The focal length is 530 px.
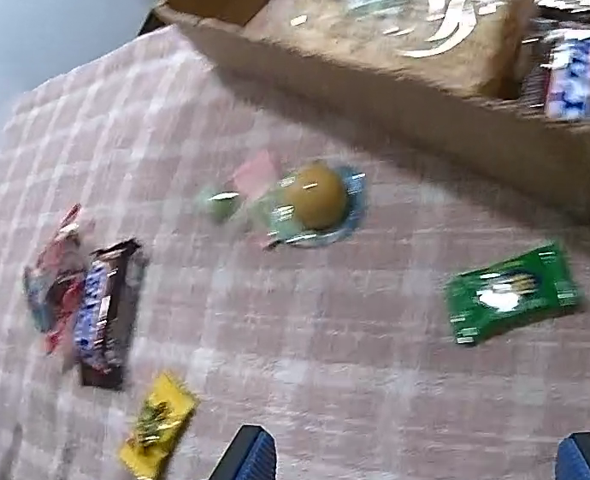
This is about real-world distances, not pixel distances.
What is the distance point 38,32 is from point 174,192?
0.422m

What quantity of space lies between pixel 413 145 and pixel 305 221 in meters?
0.057

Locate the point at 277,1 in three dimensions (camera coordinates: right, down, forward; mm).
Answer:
(-13, -113, 234)

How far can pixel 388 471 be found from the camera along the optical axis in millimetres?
173

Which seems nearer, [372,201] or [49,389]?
[372,201]

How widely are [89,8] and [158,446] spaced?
1.970 ft

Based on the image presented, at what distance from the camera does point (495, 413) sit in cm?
16.3

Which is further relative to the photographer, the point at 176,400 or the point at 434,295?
the point at 176,400

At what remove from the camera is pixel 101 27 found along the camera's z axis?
63.6 centimetres

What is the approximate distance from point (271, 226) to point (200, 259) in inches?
1.71

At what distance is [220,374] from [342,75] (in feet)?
0.442

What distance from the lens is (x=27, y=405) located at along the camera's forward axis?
29.4 centimetres

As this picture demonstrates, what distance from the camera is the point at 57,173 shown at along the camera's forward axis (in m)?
0.378

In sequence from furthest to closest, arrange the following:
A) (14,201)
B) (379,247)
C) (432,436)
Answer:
(14,201), (379,247), (432,436)

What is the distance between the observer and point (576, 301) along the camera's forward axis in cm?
16.4

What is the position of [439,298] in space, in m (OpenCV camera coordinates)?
(0.054, 0.022, 0.192)

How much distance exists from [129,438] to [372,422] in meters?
0.128

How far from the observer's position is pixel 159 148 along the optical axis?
0.317m

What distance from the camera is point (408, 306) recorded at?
0.196 metres

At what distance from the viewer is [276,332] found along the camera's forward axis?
8.72 inches

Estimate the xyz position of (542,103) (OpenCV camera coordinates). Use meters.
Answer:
(0.086, -0.051, 0.170)

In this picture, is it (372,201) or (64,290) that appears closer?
(372,201)

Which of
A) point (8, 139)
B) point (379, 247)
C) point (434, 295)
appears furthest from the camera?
point (8, 139)
